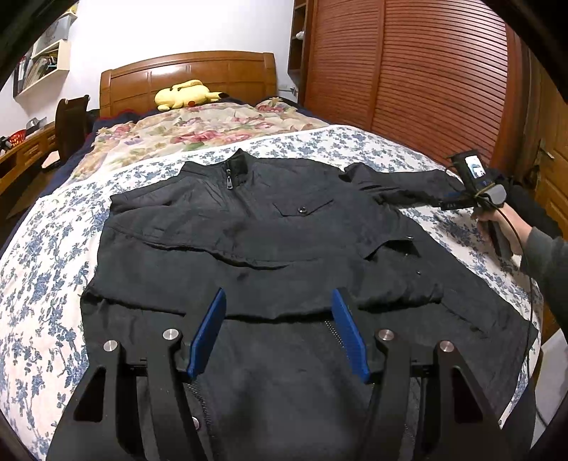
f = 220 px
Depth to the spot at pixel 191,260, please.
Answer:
That's 24.8 centimetres.
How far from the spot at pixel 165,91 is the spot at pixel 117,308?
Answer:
It comes to 150.7 centimetres.
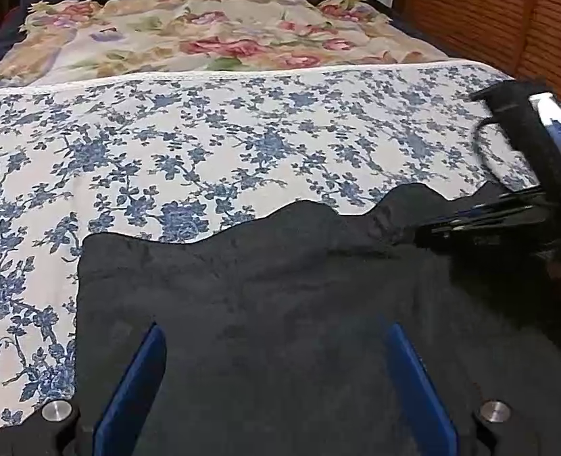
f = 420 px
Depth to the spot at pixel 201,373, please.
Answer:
That's 23.7 centimetres.
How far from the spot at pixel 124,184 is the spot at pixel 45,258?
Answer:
It comes to 12.7 centimetres.
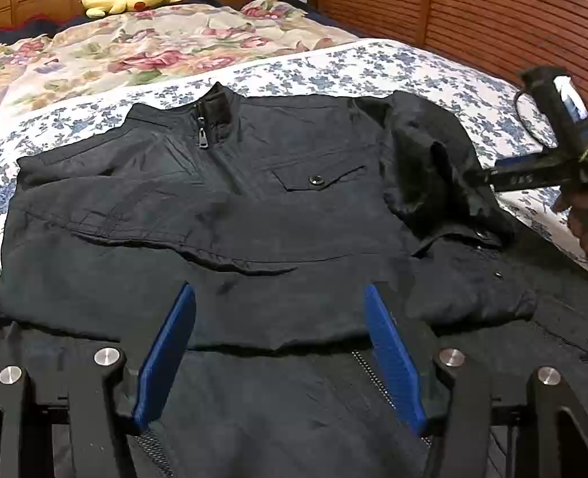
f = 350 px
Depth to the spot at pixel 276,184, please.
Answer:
That's 37.3 centimetres.
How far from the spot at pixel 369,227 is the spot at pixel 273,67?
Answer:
It comes to 48.5 centimetres.
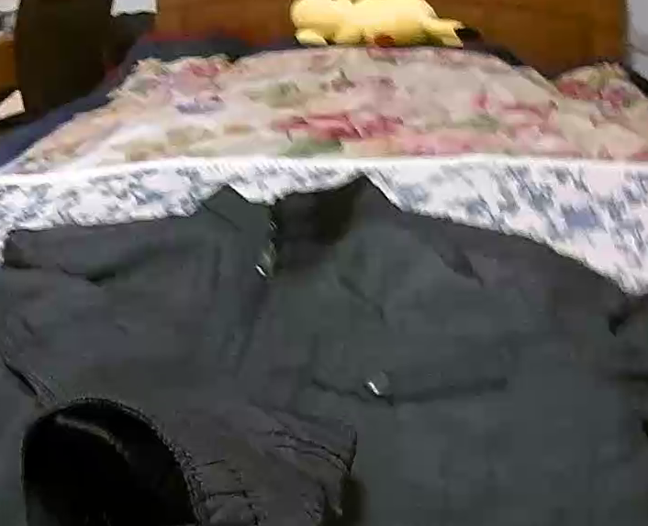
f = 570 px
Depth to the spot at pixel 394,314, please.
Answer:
That's 36.3 centimetres.
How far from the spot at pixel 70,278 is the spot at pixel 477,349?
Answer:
It comes to 29.8 centimetres.
